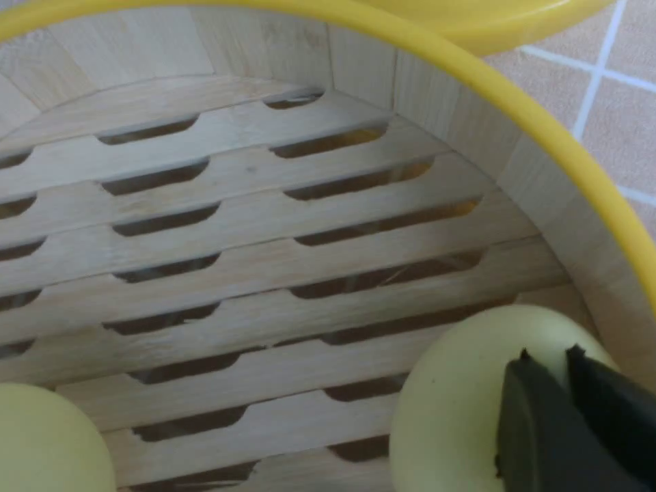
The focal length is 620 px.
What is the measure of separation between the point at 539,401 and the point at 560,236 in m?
0.07

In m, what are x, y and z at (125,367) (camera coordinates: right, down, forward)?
(-0.054, 0.033, 0.165)

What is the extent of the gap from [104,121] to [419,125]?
0.299 ft

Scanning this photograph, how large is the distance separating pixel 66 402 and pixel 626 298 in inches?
4.99

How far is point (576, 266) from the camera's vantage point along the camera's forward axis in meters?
0.15

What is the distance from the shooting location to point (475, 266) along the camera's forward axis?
0.17 meters

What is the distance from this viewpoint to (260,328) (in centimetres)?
16.9

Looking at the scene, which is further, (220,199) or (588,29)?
(588,29)

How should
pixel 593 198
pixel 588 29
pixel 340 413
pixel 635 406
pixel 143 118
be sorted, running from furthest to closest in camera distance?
pixel 588 29
pixel 143 118
pixel 340 413
pixel 593 198
pixel 635 406

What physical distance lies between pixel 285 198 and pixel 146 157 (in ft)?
0.14

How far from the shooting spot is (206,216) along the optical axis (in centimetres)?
17.9

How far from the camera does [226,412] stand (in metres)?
0.16

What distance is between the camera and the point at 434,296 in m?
0.17

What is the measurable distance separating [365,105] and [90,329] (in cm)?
9.9

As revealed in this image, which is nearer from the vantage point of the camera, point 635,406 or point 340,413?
point 635,406

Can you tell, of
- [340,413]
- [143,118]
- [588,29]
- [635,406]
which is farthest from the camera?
[588,29]

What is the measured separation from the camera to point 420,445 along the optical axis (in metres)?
0.12

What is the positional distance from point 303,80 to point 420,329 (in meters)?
0.08

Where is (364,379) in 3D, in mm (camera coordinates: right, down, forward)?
(10, 35, 162)

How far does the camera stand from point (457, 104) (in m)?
0.15

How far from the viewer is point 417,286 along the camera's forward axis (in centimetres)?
17.0

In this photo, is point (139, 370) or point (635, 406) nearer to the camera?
point (635, 406)

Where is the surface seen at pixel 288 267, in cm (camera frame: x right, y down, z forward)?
(-1.1, 0.6, 17.4)
